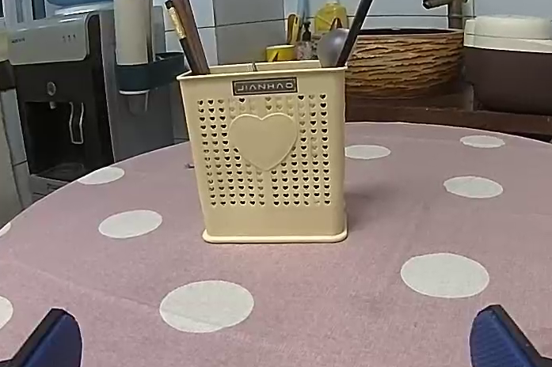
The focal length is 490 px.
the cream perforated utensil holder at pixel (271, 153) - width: 13.0 centimetres
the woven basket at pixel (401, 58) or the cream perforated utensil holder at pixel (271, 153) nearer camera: The cream perforated utensil holder
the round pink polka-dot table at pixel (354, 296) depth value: 34.7 centimetres
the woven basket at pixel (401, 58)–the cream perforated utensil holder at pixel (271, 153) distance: 67.0 centimetres
